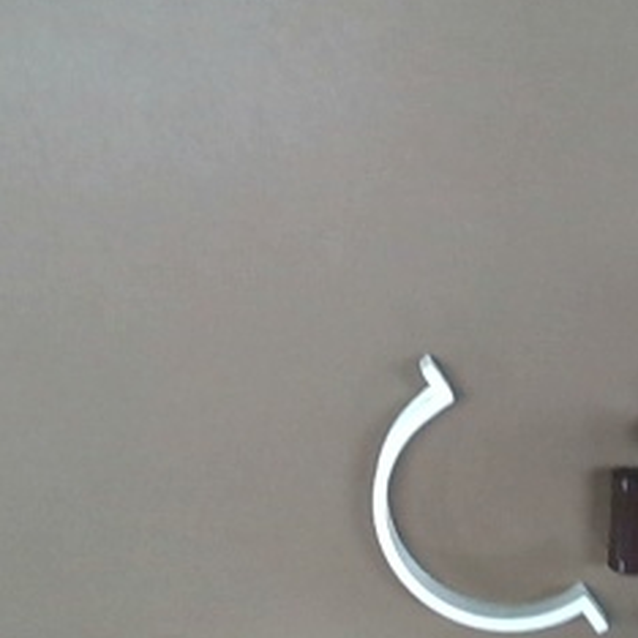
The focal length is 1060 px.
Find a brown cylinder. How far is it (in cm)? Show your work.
Location: (633, 549)
Endpoints: (631, 574), (636, 467)
Size in pixels = sqrt((636 - 631)^2 + (574 - 467)^2) = 107 px
Actual size ≈ 6.5 cm
Depth = focal length * actual size / size in pixels = 1060 * 6.5 / 107 = 64.4 cm
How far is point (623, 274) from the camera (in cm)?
63.6
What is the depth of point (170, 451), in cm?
66.7
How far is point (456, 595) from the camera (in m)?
0.667
